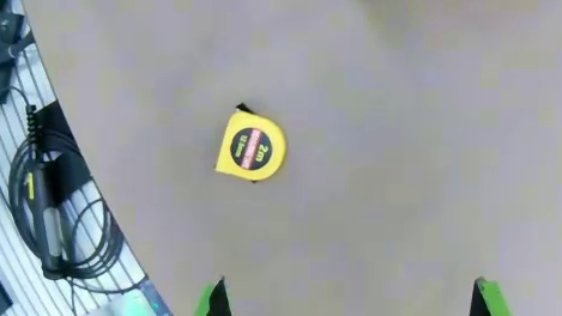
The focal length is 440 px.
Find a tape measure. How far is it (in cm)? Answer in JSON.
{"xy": [254, 146], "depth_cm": 38.7}
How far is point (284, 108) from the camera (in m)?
0.405
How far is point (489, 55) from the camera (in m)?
0.394
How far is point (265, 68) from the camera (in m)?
0.402
